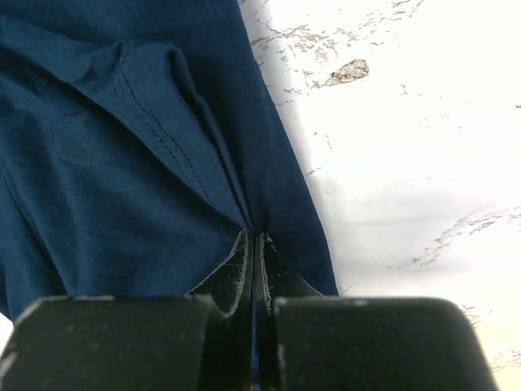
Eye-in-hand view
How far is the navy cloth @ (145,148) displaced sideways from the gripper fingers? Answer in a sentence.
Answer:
The lateral offset of the navy cloth from the gripper fingertips is 4.6 cm left.
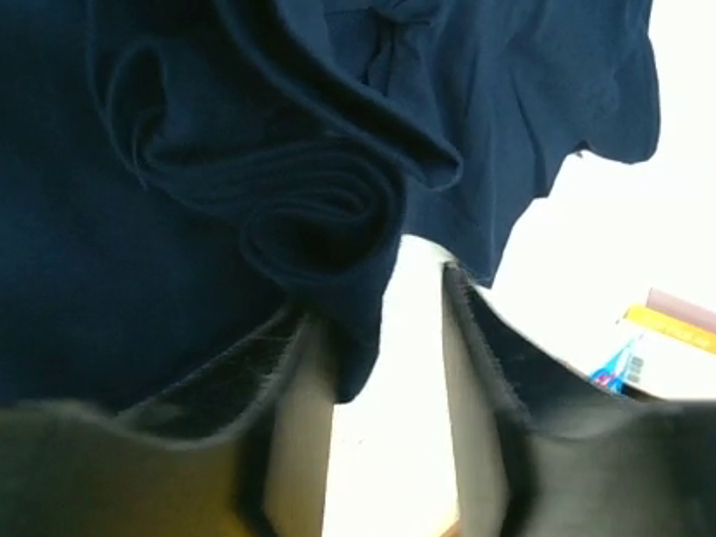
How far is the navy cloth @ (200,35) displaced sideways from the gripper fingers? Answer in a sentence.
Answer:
The lateral offset of the navy cloth from the gripper fingertips is 3.6 cm left.
